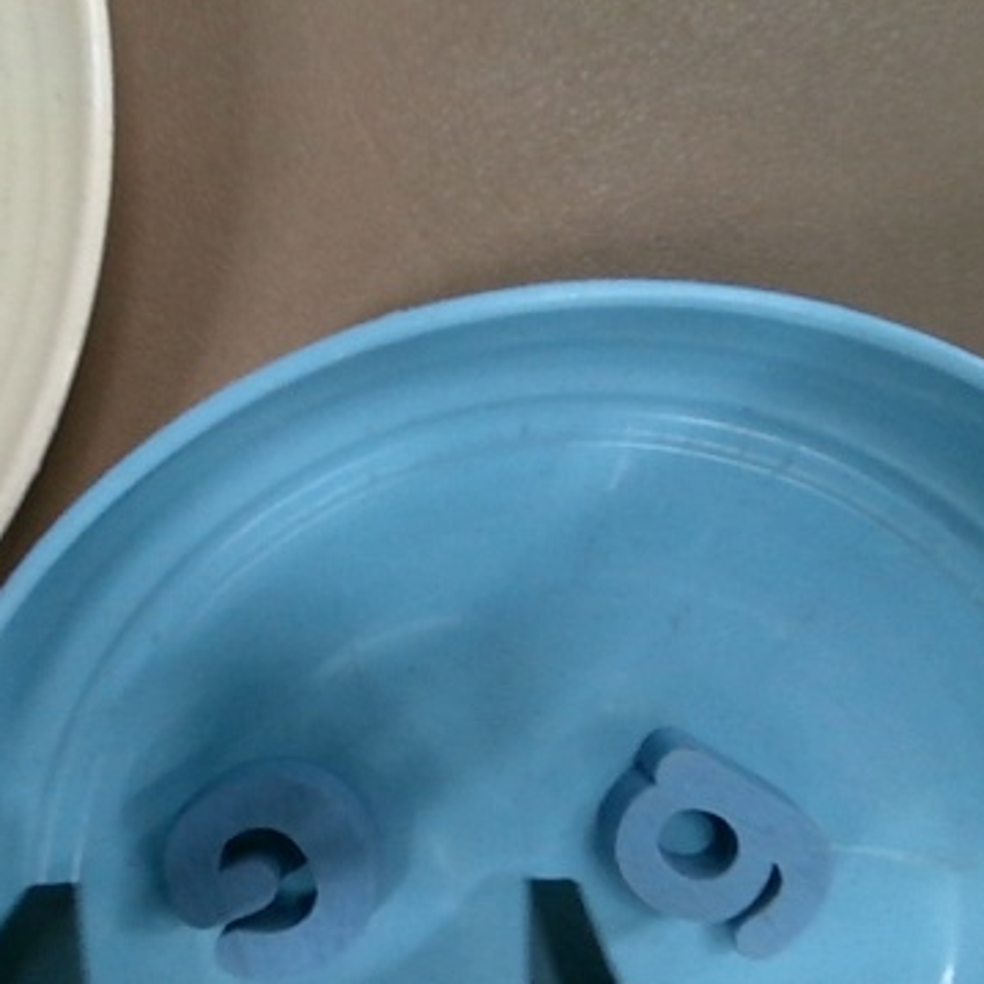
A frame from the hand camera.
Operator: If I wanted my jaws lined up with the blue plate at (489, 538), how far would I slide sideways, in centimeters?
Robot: 2.8 centimetres right
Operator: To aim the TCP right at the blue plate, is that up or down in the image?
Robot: up
